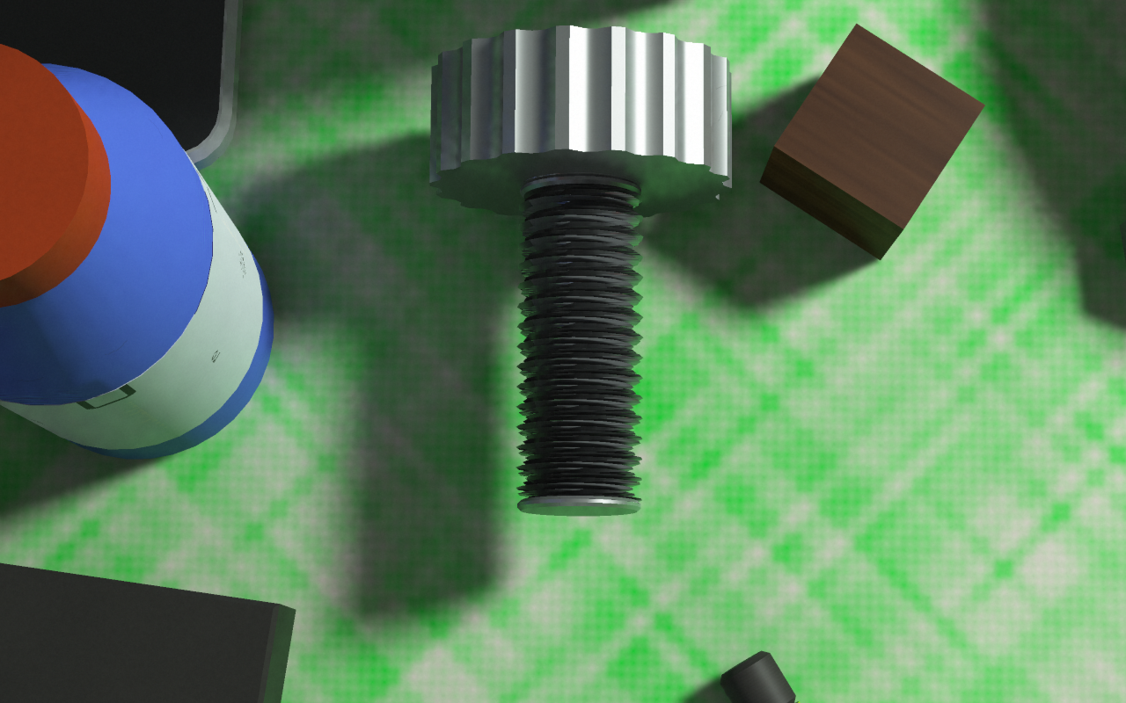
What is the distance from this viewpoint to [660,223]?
14.37 inches

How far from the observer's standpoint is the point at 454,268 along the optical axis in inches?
14.31

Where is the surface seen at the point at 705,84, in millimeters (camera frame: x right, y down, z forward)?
(22, -41, 329)

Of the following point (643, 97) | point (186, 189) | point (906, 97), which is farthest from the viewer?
point (906, 97)

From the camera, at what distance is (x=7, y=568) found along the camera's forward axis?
0.332 meters

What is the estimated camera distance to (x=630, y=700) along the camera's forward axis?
35.2cm

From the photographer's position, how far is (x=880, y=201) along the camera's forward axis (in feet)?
1.118

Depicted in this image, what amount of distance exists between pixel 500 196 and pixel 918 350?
7.6 centimetres

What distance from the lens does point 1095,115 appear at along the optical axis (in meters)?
0.368

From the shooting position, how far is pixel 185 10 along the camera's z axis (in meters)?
0.362

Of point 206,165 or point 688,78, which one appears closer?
point 688,78

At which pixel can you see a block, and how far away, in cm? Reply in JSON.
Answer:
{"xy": [869, 141], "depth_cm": 34.2}

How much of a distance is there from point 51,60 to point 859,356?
14.4 cm

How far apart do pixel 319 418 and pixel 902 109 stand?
0.108 meters

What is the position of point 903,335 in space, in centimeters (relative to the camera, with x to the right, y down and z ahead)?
(5.7, -0.3, 36.2)

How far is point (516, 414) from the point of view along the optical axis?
36.0 centimetres

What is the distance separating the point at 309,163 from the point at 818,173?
0.088 m

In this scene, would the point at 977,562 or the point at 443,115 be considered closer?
the point at 443,115
